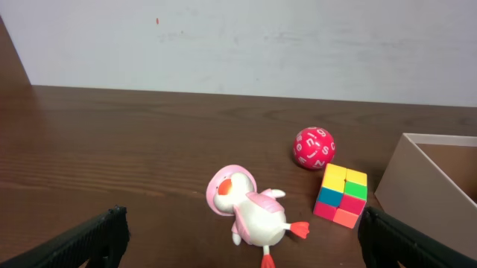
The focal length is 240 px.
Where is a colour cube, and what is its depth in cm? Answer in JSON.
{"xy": [340, 204], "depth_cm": 27.8}
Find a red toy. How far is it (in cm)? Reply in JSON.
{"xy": [314, 146], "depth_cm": 34.5}
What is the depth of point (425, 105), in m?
0.612
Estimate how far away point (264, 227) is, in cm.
24.0
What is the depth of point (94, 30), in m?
0.527
